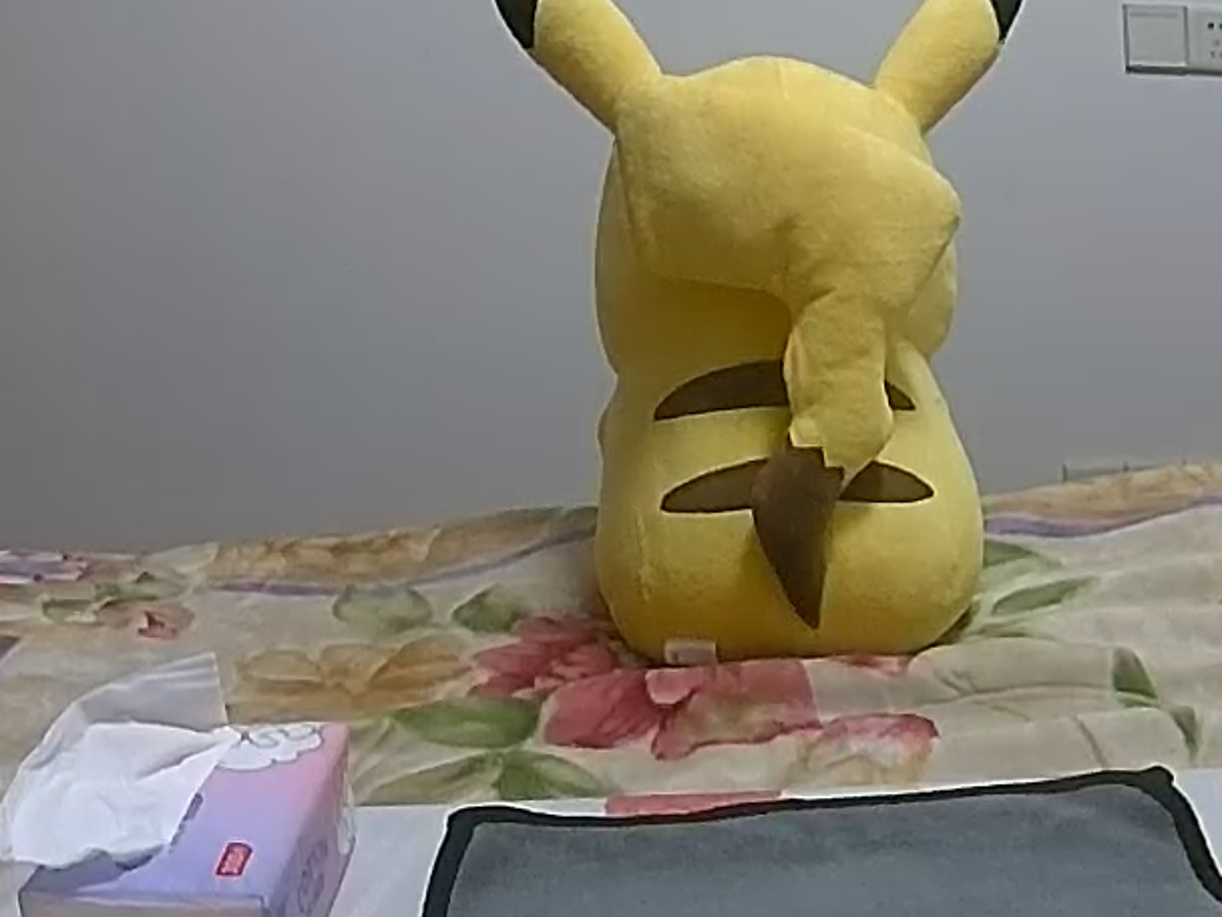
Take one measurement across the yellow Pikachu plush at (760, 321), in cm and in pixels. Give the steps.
Actual size ≈ 35.0 cm
Opposite edges: (758, 57), (763, 656)
Size in pixels = √((763 − 758)² + (656 − 57)²) = 599 px
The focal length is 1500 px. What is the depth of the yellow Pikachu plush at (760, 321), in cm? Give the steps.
Distance = focal length × actual size / size in pixels = 1500 × 35.0 / 599 = 87.6 cm
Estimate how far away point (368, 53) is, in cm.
166.9
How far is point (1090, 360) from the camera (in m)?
1.867
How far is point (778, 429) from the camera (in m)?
0.828
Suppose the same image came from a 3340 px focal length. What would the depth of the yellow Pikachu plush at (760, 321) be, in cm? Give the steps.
Distance = focal length × actual size / size in pixels = 3340 × 35.0 / 599 = 195.2 cm
